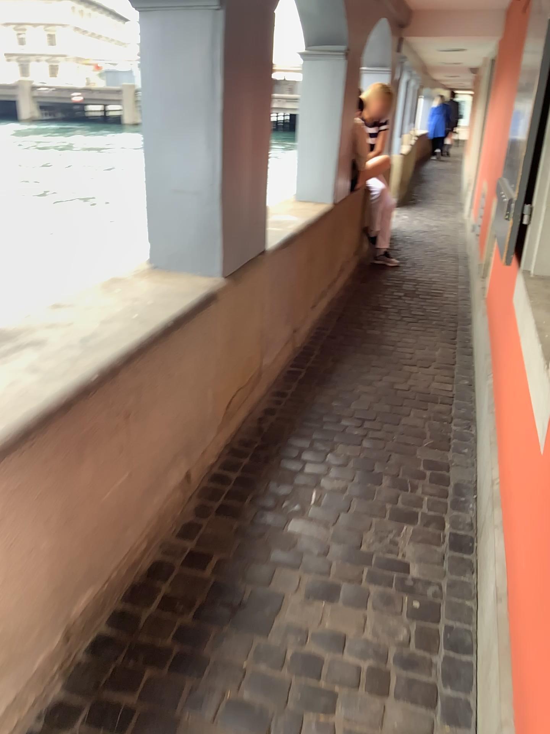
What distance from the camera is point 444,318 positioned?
4.20 meters

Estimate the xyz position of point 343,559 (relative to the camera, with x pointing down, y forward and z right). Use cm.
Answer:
(63, 192, 22)

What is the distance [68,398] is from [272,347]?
1760mm

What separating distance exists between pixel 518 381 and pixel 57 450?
153 cm

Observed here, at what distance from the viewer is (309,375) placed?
10.7ft

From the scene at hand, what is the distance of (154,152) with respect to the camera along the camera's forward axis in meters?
2.19

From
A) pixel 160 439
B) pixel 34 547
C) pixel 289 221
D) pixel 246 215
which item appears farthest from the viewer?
pixel 289 221

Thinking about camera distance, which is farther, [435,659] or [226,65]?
[226,65]

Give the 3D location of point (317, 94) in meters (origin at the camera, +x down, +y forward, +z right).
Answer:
(-1.70, 3.94, 0.28)

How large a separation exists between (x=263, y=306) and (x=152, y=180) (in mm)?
819

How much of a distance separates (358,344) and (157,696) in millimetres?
2569

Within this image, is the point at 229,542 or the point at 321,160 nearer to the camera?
the point at 229,542

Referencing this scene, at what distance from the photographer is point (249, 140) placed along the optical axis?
2.30 meters

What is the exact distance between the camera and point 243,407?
276 cm

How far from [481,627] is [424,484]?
848 millimetres

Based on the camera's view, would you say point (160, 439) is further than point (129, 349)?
Yes

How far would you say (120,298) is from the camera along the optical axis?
6.69ft

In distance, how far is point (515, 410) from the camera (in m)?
1.98

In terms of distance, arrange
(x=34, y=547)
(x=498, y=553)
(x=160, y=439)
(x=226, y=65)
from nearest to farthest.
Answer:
(x=34, y=547) → (x=498, y=553) → (x=160, y=439) → (x=226, y=65)

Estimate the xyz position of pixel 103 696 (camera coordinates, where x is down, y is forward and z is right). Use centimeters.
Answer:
(80, 144, -40)

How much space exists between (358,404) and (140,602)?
1543 mm

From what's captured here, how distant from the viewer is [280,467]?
241cm

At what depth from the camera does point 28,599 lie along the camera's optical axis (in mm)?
1317
